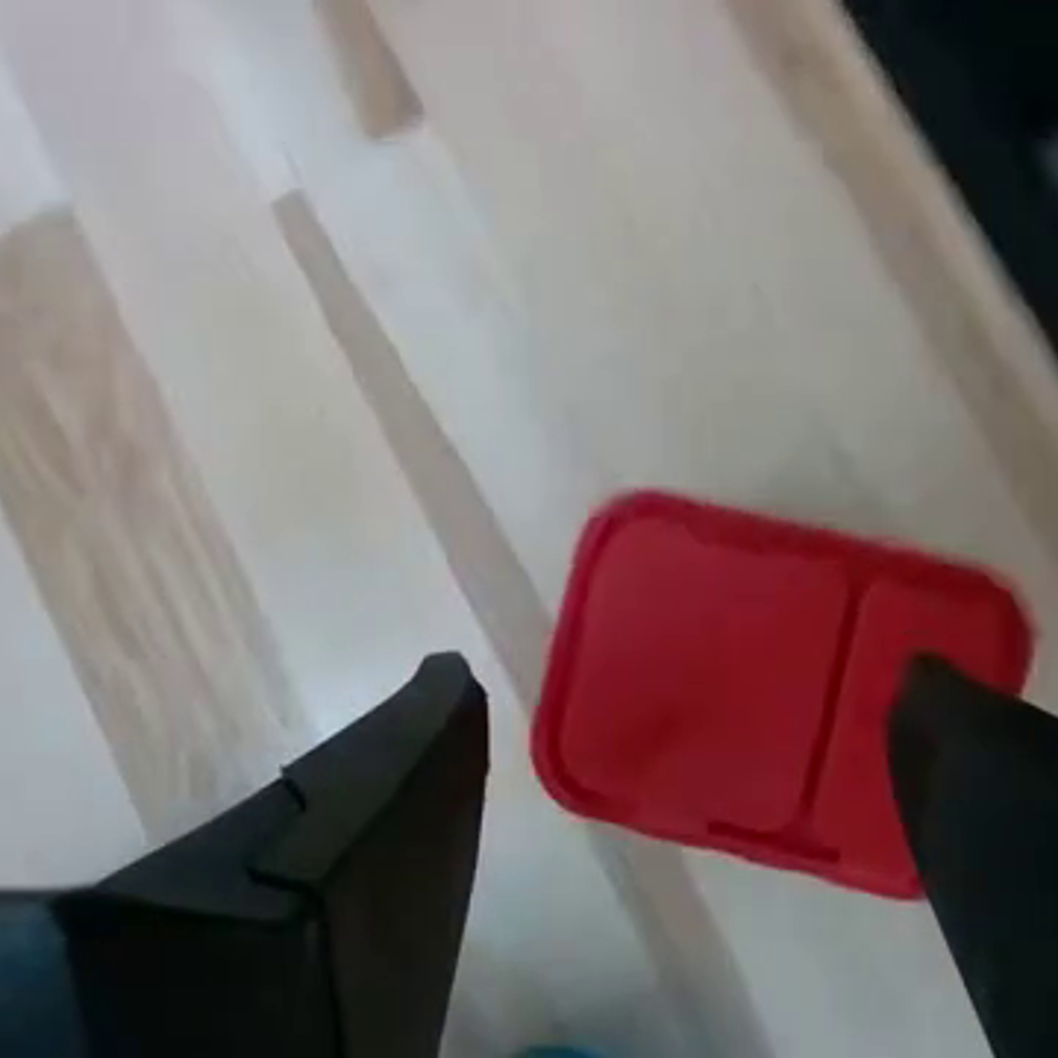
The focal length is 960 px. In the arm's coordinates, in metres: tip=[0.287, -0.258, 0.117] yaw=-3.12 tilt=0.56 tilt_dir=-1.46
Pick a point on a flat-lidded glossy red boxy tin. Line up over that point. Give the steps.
Flat-lidded glossy red boxy tin: pixel (780, 686)
Spot straight below the gripper: (679, 712)
Offset right in the picture ~ 0.014 m
Offset up in the picture ~ 0.004 m
Picture right, in the arm's axes = (cos(yaw), sin(yaw)) = (cos(-3.12), sin(-3.12)) = (-1.000, -0.022)
Picture up, in the arm's axes = (-sin(yaw), cos(yaw)) = (0.022, -1.000)
Move = offset right * picture right + offset up * picture up = 0.014 * (-1.000, -0.022) + 0.004 * (0.022, -1.000) = (-0.014, -0.004) m
Target = tip + move = (0.287, -0.258) + (-0.014, -0.004) = (0.273, -0.262) m
Length of the move = sqrt((-0.014)**2 + (-0.004)**2) = 0.015 m
Lined up already (within 0.02 m)? 0.015 < 0.02, so yes
